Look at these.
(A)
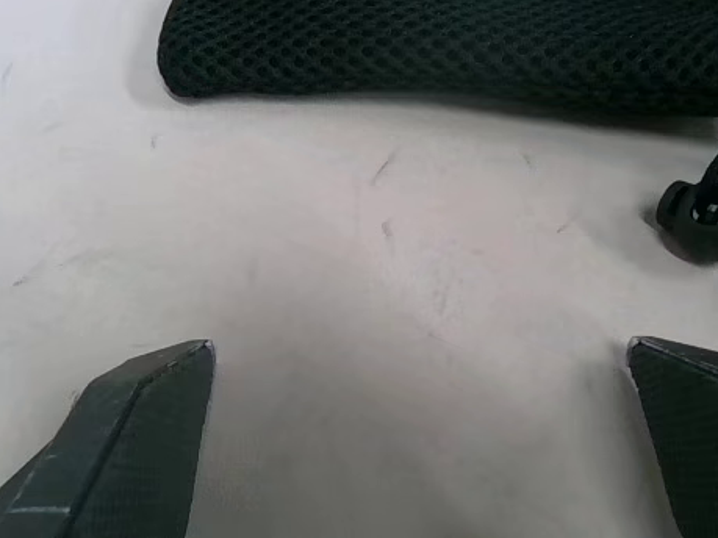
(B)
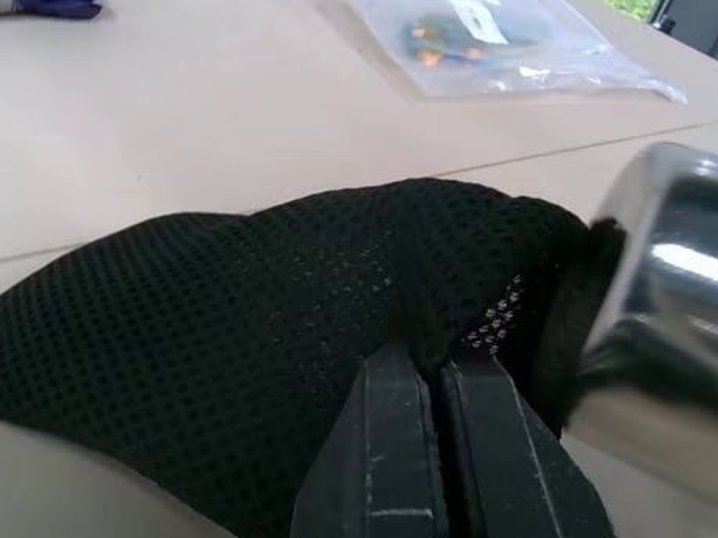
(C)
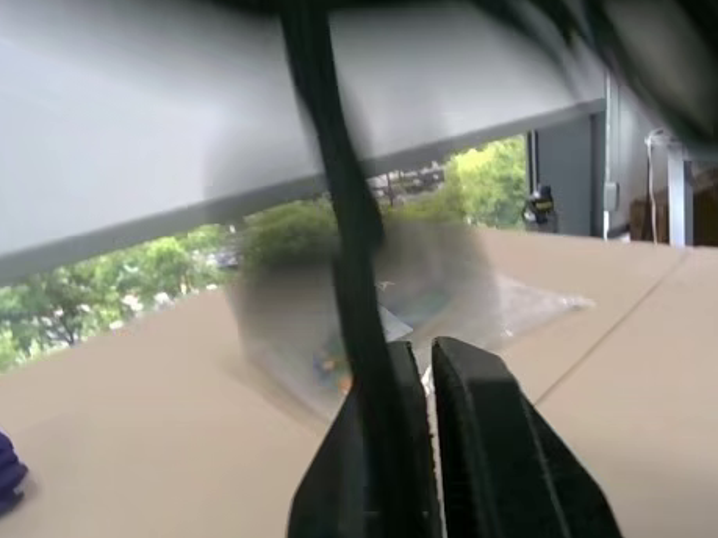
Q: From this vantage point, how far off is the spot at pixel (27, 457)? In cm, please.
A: 35.8 centimeters
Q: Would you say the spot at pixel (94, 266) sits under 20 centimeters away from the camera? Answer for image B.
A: Yep
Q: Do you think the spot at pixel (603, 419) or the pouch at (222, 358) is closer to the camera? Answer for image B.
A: The spot at pixel (603, 419)
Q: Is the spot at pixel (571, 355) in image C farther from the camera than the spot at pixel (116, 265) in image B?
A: Yep
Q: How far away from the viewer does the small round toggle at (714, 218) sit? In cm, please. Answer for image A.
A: 10.9 centimeters
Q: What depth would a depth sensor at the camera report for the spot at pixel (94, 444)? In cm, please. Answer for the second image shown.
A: 12.5 centimeters
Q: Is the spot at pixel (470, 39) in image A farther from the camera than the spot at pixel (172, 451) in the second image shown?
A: Yep
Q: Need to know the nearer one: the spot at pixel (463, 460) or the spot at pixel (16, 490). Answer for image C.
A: The spot at pixel (463, 460)
